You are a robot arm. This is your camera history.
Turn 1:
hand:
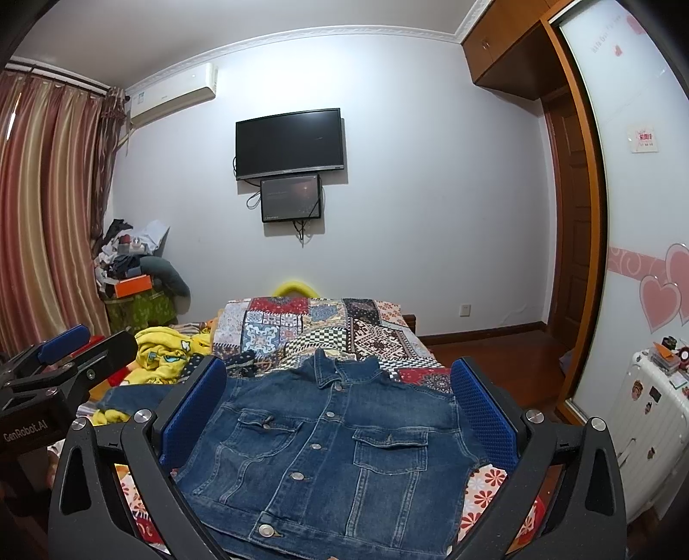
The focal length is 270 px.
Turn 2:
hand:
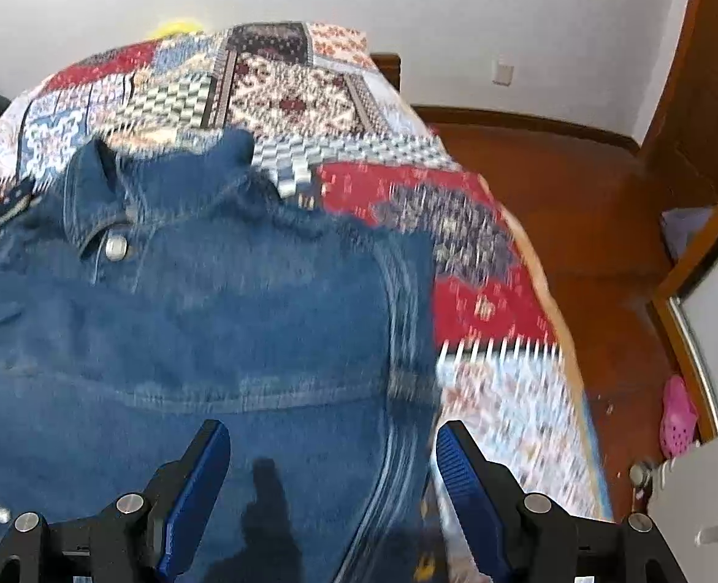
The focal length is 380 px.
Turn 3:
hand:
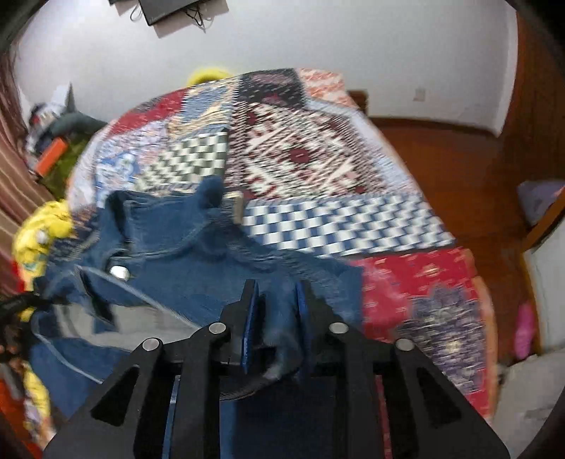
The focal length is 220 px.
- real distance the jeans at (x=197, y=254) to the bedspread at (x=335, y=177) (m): 0.21
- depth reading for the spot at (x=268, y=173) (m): 0.30
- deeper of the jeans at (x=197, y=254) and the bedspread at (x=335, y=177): bedspread
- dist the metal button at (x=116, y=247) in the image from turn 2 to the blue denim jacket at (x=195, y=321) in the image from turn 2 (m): 0.11
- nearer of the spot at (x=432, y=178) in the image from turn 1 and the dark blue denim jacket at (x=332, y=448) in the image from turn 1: dark blue denim jacket at (x=332, y=448) in the image from turn 1
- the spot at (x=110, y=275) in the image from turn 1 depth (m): 1.44
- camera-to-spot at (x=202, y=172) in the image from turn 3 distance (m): 0.29
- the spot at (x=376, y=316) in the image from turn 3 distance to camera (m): 0.16
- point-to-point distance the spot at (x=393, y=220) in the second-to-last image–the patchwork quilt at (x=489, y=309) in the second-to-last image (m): 0.10
